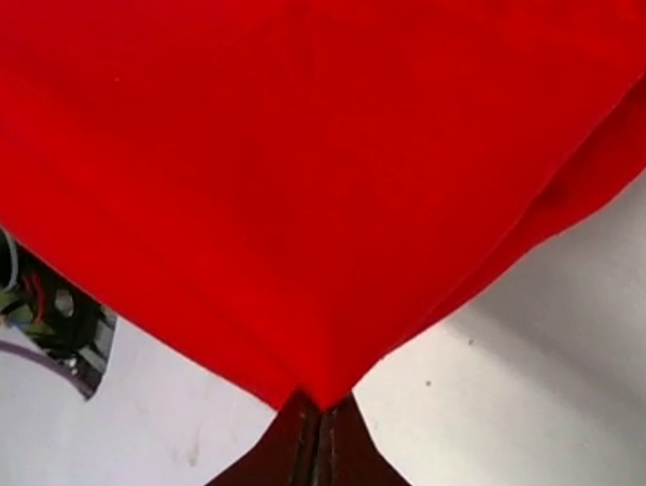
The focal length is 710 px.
Query: Check whether the distance from the camera to the spot at pixel 590,140 is below 40 centimetres.
Result: yes
Query: Guess how far the spot at pixel 551,109 is from the lens.
Result: 21.7 centimetres
Query: I want the one farther from the camera, the spot at pixel 105,163 or the spot at pixel 291,367.
Result: the spot at pixel 105,163
Query: Can you tell how far the spot at pixel 161,174 is from the camera?
Result: 15.8 centimetres
Query: How far into the scene is the spot at pixel 636,190, counting from the camera?
Result: 27.4 centimetres
Query: Checking: how far is the spot at pixel 560,31 from my camera right now?
Result: 25.1 centimetres
